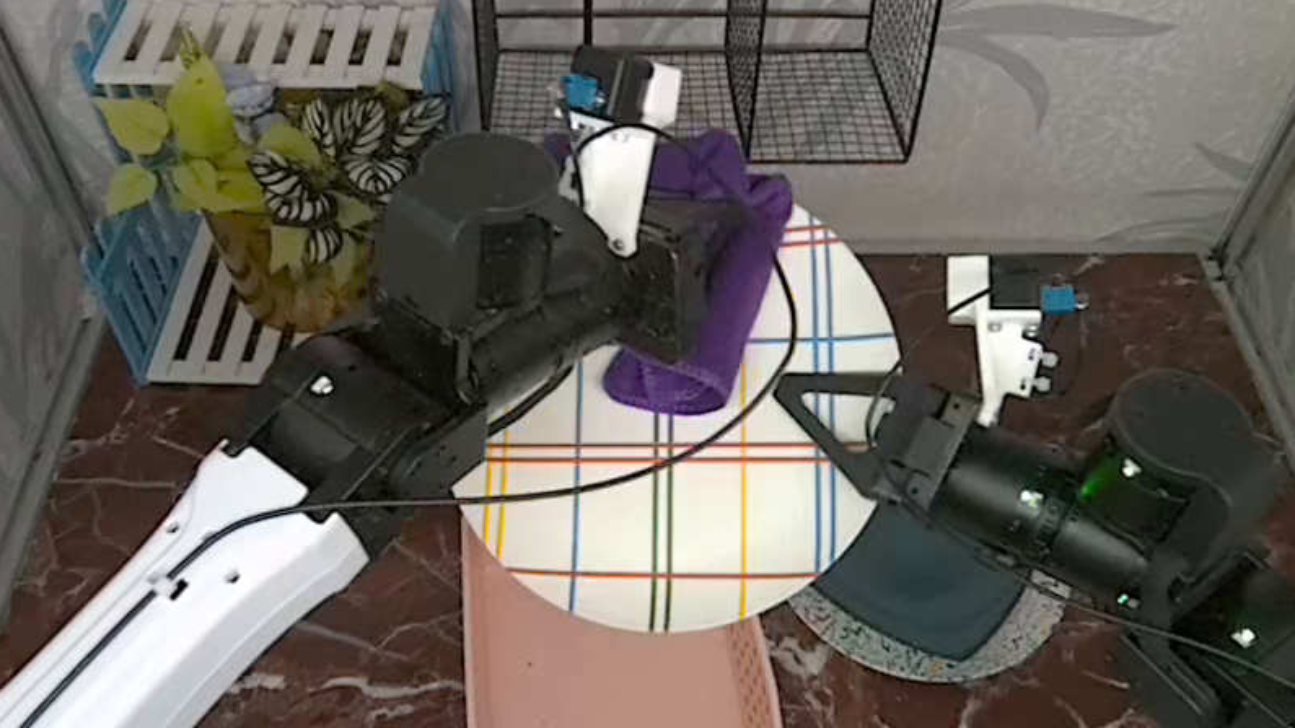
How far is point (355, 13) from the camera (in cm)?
103.9
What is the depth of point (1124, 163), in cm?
120.7
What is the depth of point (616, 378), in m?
0.65
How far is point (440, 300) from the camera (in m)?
0.47
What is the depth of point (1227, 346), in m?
1.17
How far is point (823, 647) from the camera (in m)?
0.95
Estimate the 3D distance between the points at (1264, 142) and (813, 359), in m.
0.78
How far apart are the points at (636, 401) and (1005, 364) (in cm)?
19.2
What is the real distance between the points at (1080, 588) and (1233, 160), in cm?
78.2
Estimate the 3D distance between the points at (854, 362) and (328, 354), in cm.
28.4
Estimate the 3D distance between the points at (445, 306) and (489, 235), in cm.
3.3
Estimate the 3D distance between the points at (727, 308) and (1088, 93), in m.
0.67
